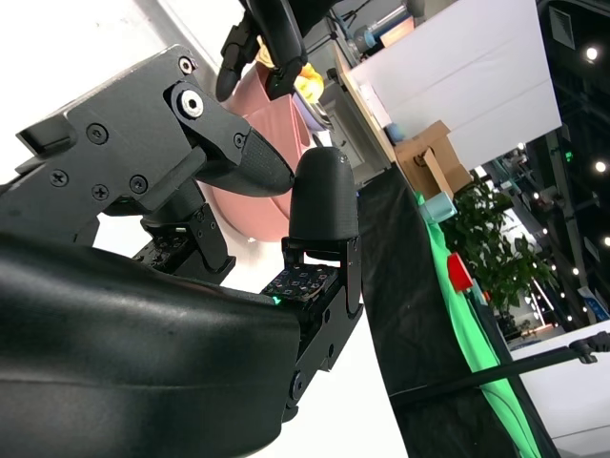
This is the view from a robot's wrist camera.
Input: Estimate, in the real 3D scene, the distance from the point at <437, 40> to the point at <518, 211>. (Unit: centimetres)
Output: About 328.1 cm apart.
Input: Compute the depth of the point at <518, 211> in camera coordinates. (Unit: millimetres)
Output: Close to 4530 mm.
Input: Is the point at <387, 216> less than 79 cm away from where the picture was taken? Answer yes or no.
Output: No
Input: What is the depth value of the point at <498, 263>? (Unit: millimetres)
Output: It's about 3384 mm away.
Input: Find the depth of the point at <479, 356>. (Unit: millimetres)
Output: It's roughly 808 mm from the lens.
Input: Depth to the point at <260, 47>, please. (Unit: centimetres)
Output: Depth: 42.5 cm.
